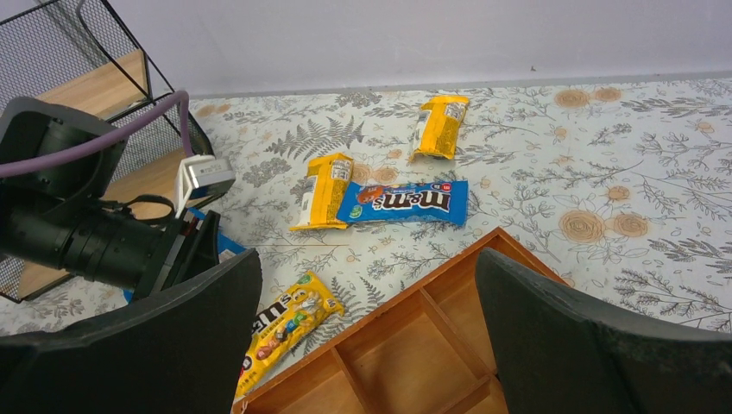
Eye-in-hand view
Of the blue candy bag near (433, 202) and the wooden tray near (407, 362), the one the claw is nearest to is the wooden tray.
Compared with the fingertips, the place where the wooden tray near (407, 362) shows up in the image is lower.
